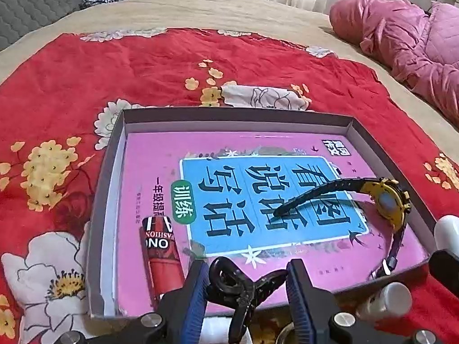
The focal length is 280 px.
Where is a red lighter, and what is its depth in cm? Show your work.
Location: (162, 255)
Opposite edges: (144, 260), (178, 250)
Apparent size = √((178 - 144)² + (260 - 250)²) = 35 px
True size ≈ 2.5 cm
Distance from the camera = focal length · true size / apparent size = 280 · 2.5 / 35 = 20.0 cm
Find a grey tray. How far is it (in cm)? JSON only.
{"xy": [104, 206], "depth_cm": 19.7}
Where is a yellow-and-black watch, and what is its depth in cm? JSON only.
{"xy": [389, 204], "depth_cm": 25.2}
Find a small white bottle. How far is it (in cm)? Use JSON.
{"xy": [385, 300], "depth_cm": 16.6}
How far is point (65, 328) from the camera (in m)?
0.129
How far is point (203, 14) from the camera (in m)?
0.823
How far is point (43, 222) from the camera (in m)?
0.193
